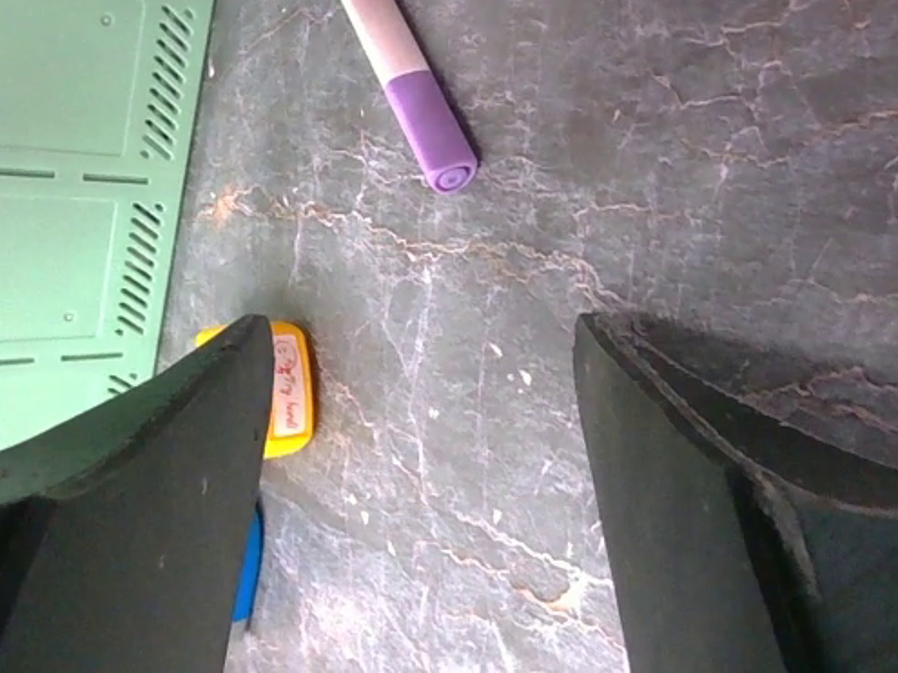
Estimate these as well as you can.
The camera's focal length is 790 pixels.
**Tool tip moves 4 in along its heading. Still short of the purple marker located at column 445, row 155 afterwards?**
Nope

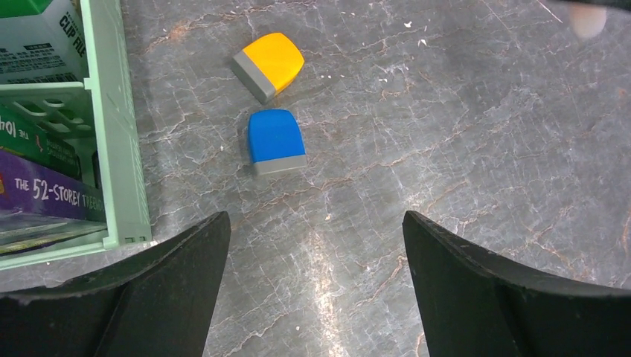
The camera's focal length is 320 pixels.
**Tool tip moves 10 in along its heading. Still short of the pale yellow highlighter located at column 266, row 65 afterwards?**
Nope

